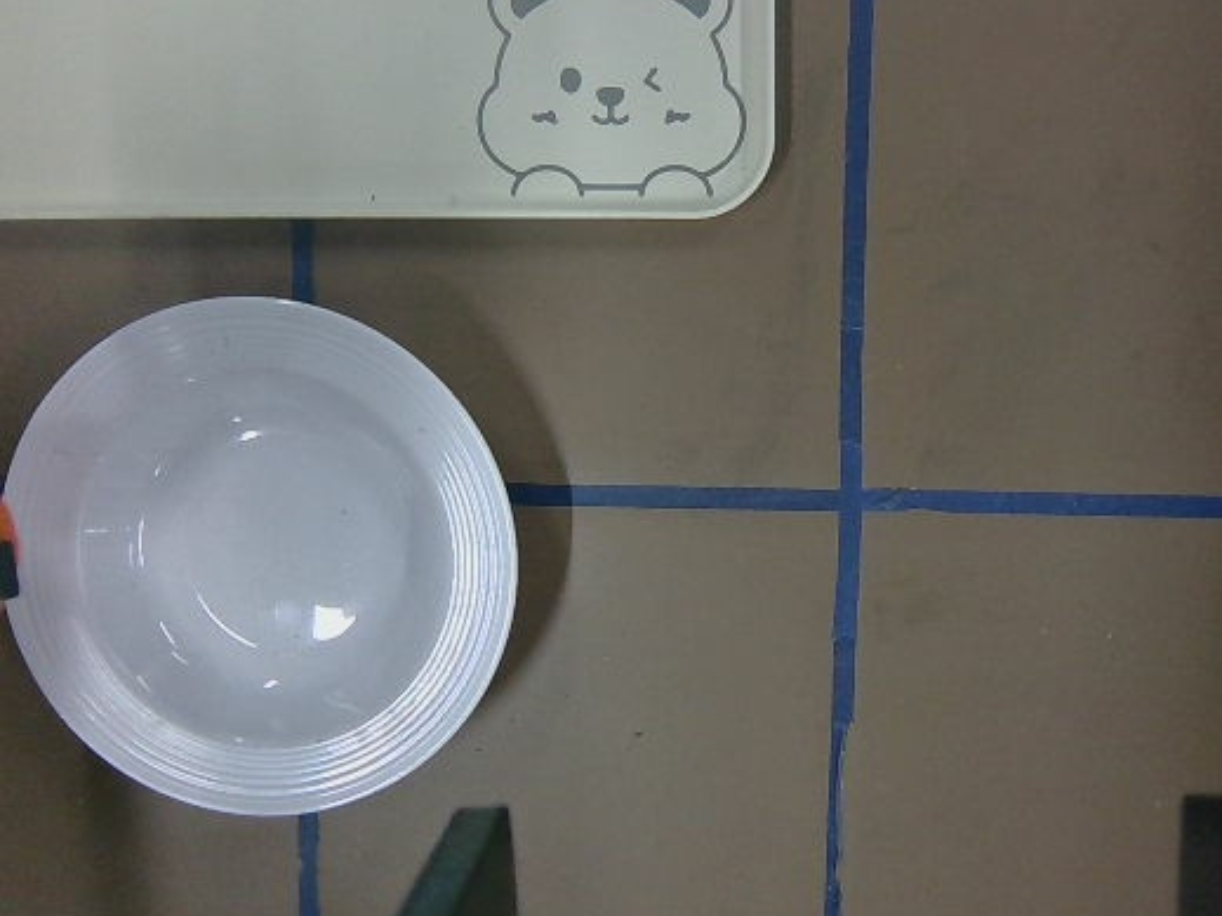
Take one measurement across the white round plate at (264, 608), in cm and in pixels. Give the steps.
Actual size ≈ 22.3 cm
Edge pixels: (260, 300), (260, 813)
Size in the image = 813 − 300 = 513 px
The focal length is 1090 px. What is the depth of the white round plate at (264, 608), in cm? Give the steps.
Distance from the camera = focal length × actual size / size in the image = 1090 × 22.3 / 513 = 47.4 cm
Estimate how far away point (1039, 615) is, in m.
0.496
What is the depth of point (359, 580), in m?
0.492
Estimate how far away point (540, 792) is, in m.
0.506
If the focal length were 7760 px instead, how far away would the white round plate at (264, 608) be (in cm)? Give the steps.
Distance from the camera = focal length × actual size / size in the image = 7760 × 22.3 / 513 = 337.3 cm
